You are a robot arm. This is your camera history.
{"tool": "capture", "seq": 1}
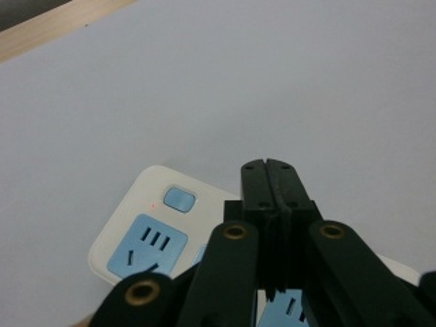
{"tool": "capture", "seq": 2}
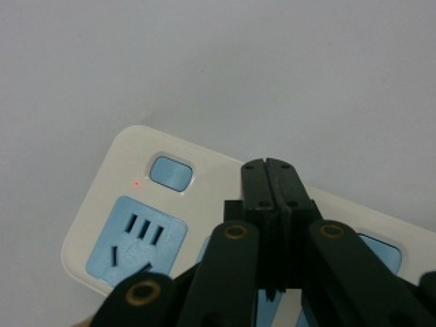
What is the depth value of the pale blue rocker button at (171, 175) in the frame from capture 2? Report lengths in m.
It's roughly 0.127 m from the lens.

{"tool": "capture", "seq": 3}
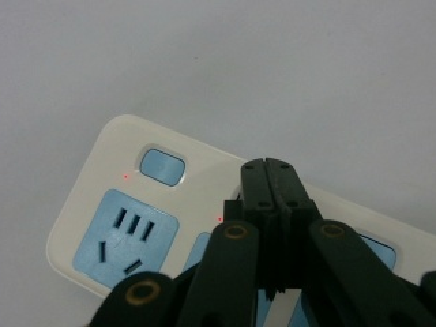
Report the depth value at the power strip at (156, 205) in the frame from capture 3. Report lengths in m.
I'd estimate 0.119 m.

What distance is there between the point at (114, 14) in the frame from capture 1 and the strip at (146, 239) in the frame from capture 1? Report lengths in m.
Just about 0.270 m.

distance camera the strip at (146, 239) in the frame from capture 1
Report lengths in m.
0.166 m, roughly.

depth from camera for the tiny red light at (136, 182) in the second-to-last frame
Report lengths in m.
0.129 m.

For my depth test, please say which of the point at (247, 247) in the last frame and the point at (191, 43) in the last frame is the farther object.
The farther one is the point at (191, 43) in the last frame.

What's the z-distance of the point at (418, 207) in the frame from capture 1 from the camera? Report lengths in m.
About 0.175 m.

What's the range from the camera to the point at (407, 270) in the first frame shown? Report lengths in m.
Around 0.127 m.

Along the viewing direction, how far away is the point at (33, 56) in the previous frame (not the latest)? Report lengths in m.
Close to 0.201 m.

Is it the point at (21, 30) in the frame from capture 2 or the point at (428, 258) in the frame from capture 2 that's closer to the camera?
The point at (428, 258) in the frame from capture 2 sits closer.

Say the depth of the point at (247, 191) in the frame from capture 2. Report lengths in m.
Looks like 0.085 m.

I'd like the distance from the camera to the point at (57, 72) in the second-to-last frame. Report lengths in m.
Somewhere near 0.193 m.

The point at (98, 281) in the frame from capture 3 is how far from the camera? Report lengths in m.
Maybe 0.117 m.

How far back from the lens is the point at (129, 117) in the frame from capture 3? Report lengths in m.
It's 0.130 m away.

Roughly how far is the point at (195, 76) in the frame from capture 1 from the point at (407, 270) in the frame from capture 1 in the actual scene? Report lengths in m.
0.211 m

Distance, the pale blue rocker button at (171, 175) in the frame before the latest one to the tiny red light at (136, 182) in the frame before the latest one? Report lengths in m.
Best guess: 0.015 m.

